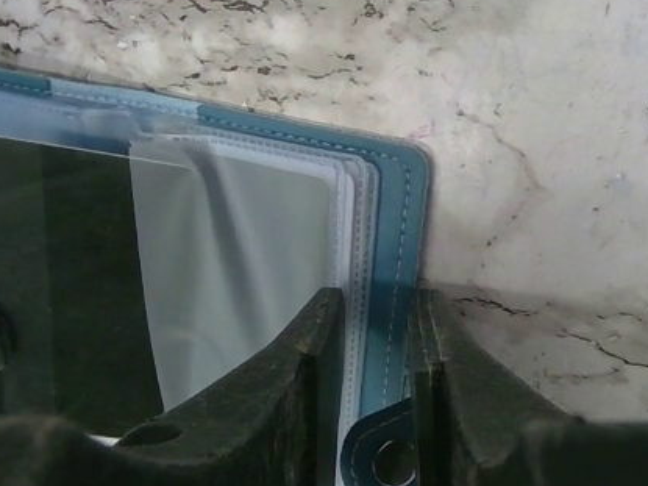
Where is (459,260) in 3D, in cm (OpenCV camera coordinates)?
(2.9, 0.4, 14.4)

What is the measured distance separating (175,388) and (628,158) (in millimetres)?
127

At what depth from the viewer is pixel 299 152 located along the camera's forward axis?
0.152 meters

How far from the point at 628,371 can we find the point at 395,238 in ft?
0.183

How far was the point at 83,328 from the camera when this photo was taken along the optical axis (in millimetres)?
183

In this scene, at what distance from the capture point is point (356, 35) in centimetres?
13.8

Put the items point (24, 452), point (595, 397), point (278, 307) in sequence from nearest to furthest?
point (24, 452) < point (595, 397) < point (278, 307)

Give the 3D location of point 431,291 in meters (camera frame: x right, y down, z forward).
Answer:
(0.022, 0.010, 0.138)

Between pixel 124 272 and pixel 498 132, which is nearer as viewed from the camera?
pixel 498 132

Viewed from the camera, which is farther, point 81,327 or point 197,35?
point 81,327

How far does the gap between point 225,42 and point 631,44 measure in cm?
8.8

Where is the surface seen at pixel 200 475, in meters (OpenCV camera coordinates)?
(-0.008, 0.015, 0.046)

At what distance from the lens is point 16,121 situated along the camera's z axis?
0.617 feet

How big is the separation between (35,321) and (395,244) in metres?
0.099

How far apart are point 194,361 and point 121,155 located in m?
0.055

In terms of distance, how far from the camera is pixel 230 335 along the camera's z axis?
0.174 meters

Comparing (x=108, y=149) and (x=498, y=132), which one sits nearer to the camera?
(x=498, y=132)

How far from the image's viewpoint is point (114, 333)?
0.182 metres

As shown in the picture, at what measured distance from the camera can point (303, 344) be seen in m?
0.108

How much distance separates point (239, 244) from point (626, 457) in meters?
0.139

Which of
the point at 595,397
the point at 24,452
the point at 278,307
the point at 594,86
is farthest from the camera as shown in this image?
the point at 278,307

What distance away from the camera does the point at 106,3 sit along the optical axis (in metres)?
0.168

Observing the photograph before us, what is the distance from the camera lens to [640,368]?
0.131 metres
